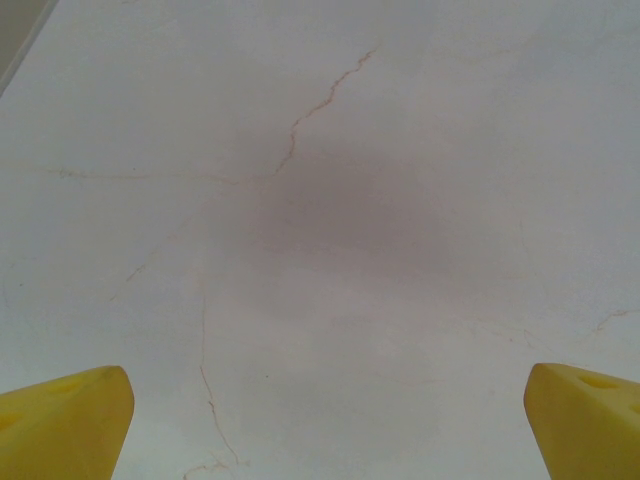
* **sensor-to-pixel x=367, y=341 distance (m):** 0.19
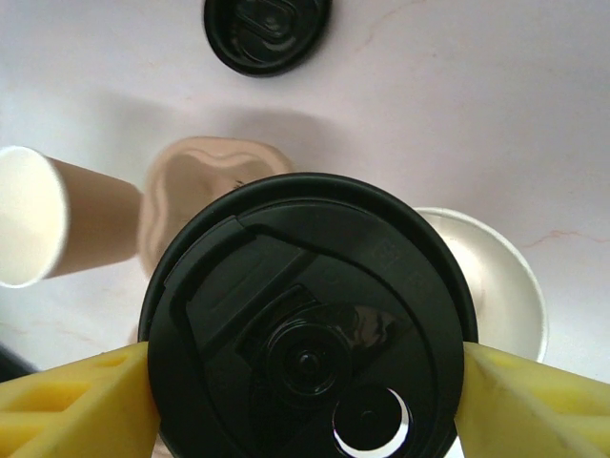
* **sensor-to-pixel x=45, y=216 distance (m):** 0.22
